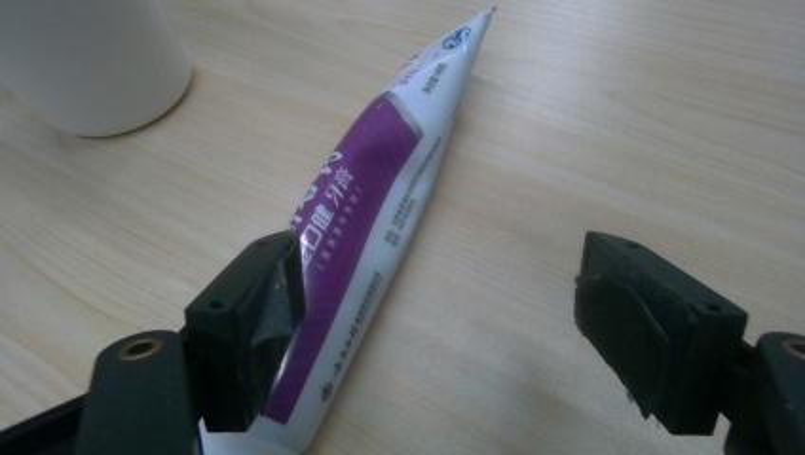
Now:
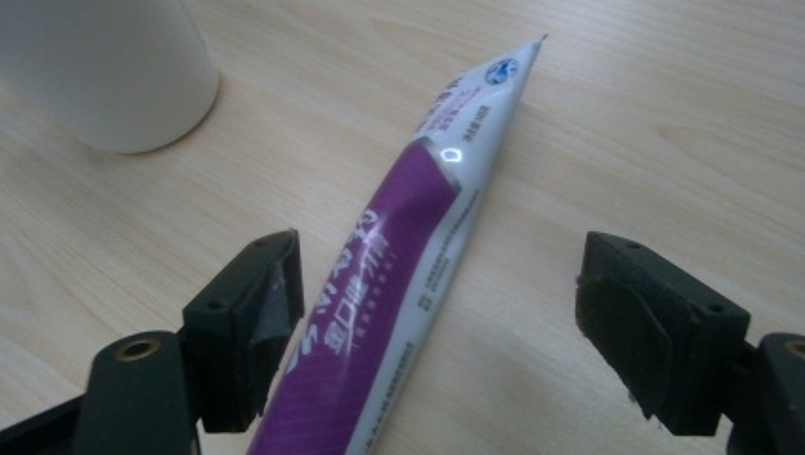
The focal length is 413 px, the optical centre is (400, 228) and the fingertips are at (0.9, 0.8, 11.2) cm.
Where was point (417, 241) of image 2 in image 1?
[382, 179]
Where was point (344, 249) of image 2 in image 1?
[310, 186]
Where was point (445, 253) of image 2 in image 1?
[410, 194]
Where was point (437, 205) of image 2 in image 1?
[401, 148]
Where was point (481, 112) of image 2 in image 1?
[438, 69]
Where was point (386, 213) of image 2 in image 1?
[352, 152]
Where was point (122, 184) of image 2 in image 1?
[92, 165]
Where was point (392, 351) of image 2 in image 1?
[358, 279]
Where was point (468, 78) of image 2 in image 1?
[426, 50]
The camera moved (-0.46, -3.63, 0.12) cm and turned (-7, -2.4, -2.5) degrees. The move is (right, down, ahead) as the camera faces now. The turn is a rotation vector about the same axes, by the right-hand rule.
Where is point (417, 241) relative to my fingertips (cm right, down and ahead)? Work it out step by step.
Same point in image 1: (382, 179)
Lens distortion: small
With the camera's turn undone = (382, 179) rotated by (7, 2.4, 2.5) degrees = (402, 127)
Shift in y = 127 − 241 = -114 px
Pixels from centre = 127 − 228 = -101 px
Depth = (focal length × move down − pixels from centre × move ahead) / shift = (413 × (-3.63) − (-101) × 0.12) / (-114) = (-1499.19 − (-12.12)) / (-114) = -1487.07 / (-114) = 13.0 cm
Right of the camera = (x − centre x) × depth / focal length = (417 − 400) × 13.0 / 413 = 0.5 cm
Down from the camera = (y − centre y) × depth / focal length = (241 − 228) × 13.0 / 413 = 0.4 cm
From the fingertips = (right, down, depth) − fingertips = (0.5, 0.4, 13.0) − (0.9, 0.8, 11.2) = (-0.4, -0.4, 1.8) cm
Is that point where the fingertips would close? no
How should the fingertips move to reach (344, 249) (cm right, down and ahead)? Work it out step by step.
Same point in image 1: (310, 186)
Lens distortion: small
With the camera's turn undone = (310, 186) rotated by (7, 2.4, 2.5) degrees = (329, 131)
Shift in y = 131 − 249 = -118 px
Pixels from centre = 131 − 228 = -97 px
Depth = (focal length × move down − pixels from centre × move ahead) / shift = (413 × (-3.63) − (-97) × 0.12) / (-118) = (-1499.19 − (-11.64)) / (-118) = -1487.55 / (-118) = 12.6 cm
Right of the camera = (x − centre x) × depth / focal length = (344 − 400) × 12.6 / 413 = -1.7 cm
Down from the camera = (y − centre y) × depth / focal length = (249 − 228) × 12.6 / 413 = 0.6 cm
From the fingertips = (right, down, depth) − fingertips = (-1.7, 0.6, 12.6) − (0.9, 0.8, 11.2) = (-2.6, -0.2, 1.4) cm
Is that point where the fingertips would close? maybe
